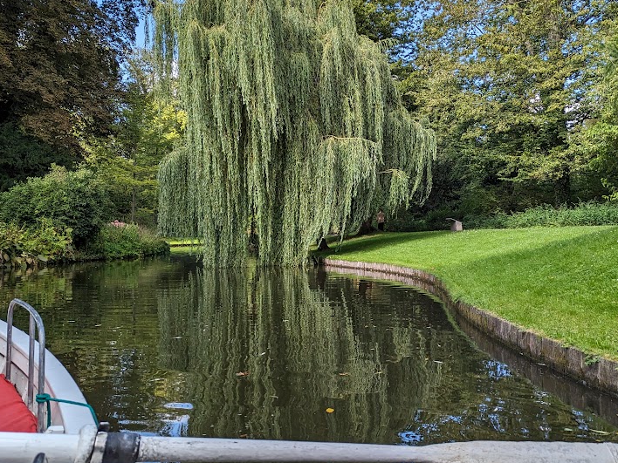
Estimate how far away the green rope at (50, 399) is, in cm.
255.7
